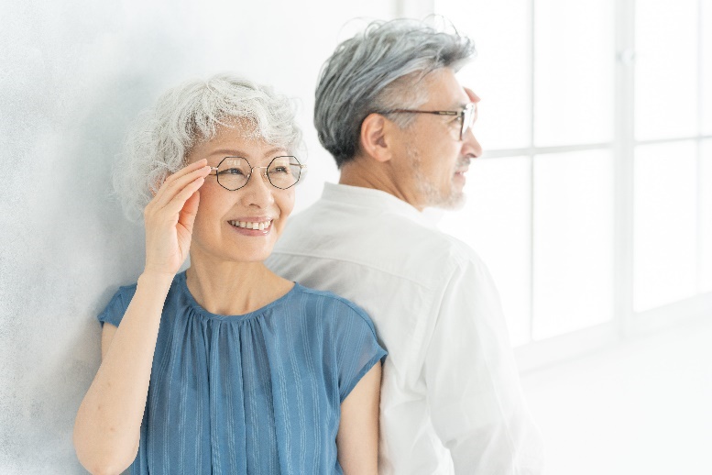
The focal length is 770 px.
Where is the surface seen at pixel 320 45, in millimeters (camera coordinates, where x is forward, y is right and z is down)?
(1934, -90, -483)

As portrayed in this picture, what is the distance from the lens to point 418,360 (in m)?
1.46

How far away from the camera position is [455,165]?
70.4 inches

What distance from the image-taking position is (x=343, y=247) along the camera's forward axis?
1624mm

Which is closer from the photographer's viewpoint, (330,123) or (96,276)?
(96,276)

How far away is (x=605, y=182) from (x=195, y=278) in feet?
6.59

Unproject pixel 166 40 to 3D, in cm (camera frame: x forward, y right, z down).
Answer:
(156, -39, -40)

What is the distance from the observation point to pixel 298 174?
147 centimetres

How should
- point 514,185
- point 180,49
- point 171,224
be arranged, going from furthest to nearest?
point 514,185, point 180,49, point 171,224

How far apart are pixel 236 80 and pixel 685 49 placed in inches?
104

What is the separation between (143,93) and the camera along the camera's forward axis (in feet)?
5.03

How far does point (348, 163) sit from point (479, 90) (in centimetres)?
93

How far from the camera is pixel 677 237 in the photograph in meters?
3.41

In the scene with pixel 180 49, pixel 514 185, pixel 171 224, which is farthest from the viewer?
pixel 514 185

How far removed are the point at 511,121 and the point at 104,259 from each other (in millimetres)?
1590

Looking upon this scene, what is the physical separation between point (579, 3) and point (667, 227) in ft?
3.63

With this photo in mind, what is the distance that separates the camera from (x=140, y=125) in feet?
4.69

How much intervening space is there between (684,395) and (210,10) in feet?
8.46

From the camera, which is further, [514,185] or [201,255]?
[514,185]

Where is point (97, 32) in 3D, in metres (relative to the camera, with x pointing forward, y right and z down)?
(1.43, -0.48, -0.38)

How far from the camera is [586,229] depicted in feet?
9.74

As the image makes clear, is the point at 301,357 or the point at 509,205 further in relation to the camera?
the point at 509,205

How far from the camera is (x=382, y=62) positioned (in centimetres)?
166
